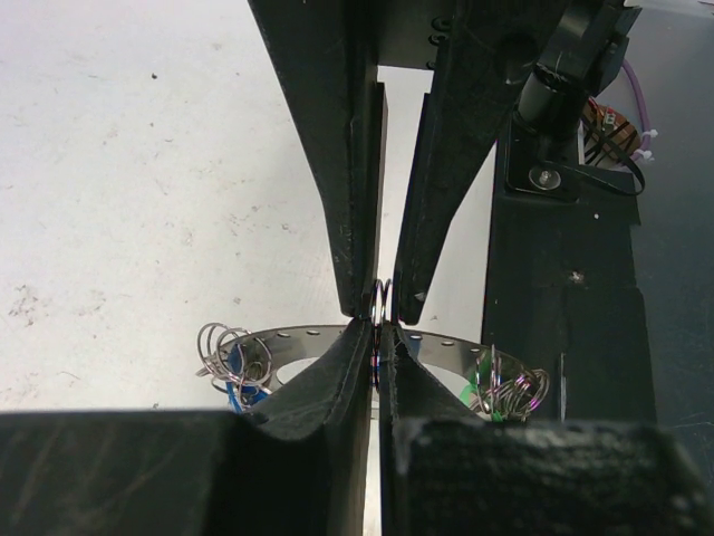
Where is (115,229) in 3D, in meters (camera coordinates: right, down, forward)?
(-0.203, -0.032, 0.424)

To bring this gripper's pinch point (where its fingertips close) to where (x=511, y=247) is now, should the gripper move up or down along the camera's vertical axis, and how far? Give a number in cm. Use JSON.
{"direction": "up", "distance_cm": 3.7}

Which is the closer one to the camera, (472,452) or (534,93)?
(472,452)

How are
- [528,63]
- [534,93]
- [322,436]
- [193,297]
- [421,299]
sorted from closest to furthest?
[322,436], [528,63], [421,299], [193,297], [534,93]

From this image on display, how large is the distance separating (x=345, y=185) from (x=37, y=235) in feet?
1.323

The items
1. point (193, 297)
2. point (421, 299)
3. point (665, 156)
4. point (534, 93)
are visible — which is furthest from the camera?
point (665, 156)

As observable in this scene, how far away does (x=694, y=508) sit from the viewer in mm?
28

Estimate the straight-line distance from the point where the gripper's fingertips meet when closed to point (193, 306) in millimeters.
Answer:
272

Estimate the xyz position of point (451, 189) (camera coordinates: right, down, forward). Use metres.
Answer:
(0.022, -0.018, 0.111)

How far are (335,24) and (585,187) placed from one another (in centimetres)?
41.9

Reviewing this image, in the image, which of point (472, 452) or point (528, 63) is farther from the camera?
point (528, 63)

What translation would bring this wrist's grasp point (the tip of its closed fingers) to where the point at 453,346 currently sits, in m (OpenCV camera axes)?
(0.026, 0.008, 0.013)

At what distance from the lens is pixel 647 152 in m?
0.462

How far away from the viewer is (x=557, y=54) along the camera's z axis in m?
0.380

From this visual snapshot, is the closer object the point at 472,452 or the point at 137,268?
the point at 472,452

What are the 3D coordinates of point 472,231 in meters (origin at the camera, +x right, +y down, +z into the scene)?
(0.103, -0.032, 0.421)

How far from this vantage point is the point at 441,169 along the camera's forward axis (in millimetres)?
107

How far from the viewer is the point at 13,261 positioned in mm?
408

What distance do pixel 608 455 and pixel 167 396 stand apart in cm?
36.1

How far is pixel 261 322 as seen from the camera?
0.379 meters

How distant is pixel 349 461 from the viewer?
84mm

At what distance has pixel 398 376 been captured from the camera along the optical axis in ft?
0.313

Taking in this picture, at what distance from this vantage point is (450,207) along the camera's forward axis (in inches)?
4.50

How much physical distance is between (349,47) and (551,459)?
8.5 centimetres

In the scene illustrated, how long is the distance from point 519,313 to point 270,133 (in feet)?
0.956

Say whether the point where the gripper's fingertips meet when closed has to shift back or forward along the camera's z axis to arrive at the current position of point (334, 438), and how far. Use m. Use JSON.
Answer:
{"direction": "back", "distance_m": 0.082}

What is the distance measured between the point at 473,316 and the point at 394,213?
11.8 cm
